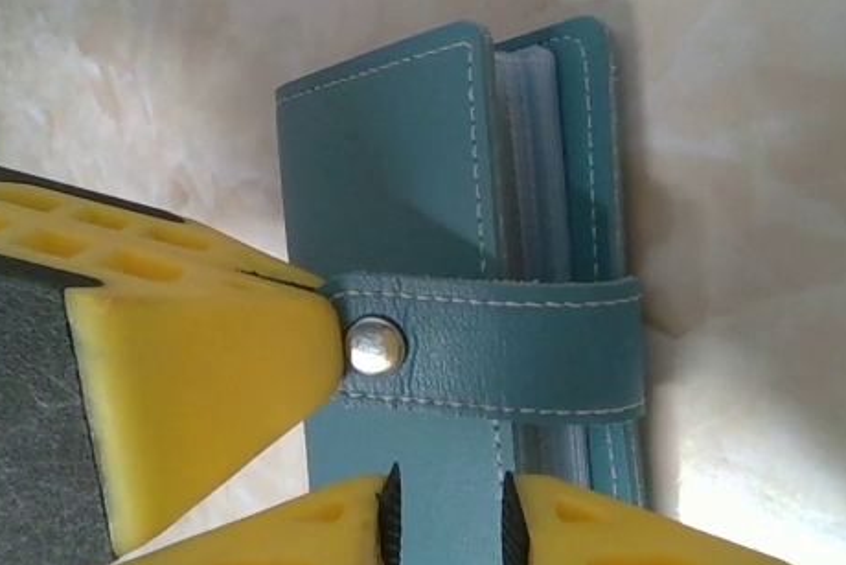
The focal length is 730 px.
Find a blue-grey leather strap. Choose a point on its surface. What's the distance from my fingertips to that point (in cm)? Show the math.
Where the fingertips would meet: at (452, 509), depth ≈ 9.3 cm
Blue-grey leather strap: at (497, 348), depth ≈ 10.5 cm
Ahead = object depth - fingertip depth = 10.5 - 9.3 = 1.2 cm
Right of the fingertips ≈ 0.7 cm
Down from the fingertips ≈ -1.9 cm
Straight-line distance = √(ahead² + right² + down²) = √(1.2² + 0.7² + (-1.9)²) = 2.4 cm
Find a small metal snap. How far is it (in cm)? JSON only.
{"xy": [376, 343], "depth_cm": 10.9}
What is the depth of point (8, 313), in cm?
8.2
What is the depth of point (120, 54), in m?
0.25
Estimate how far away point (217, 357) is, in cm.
9.5
